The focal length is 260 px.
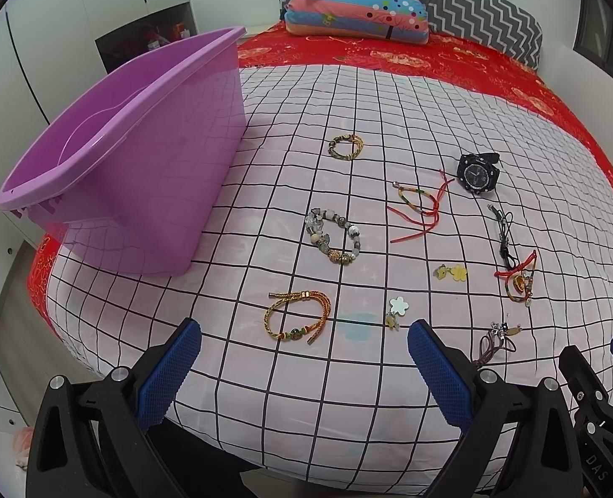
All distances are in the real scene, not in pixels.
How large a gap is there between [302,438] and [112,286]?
0.285 meters

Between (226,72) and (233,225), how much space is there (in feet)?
0.670

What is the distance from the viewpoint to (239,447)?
0.609 ft

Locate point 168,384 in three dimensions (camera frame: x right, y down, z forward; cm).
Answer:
(-4.9, 4.8, 7.3)

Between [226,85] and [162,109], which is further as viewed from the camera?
[226,85]

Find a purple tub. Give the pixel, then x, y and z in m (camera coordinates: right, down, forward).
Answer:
[137,169], at (-0.122, -0.057, 0.151)

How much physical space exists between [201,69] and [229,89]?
10.4 centimetres

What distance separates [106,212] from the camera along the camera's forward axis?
150 millimetres

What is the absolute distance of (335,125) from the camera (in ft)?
1.308

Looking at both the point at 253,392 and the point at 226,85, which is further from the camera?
the point at 226,85

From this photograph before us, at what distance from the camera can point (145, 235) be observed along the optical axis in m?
0.190

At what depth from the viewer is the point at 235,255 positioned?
271 millimetres

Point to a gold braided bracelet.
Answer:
[299, 316]

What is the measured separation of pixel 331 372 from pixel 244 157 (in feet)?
1.015

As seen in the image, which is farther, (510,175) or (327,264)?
(510,175)

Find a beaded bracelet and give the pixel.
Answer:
(333, 236)

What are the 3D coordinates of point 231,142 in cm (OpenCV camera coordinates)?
(-11.0, -15.5, 34.3)

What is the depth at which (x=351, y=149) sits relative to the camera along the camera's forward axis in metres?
0.363

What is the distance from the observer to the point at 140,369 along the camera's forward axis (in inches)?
2.62

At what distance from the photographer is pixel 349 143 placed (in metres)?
0.373
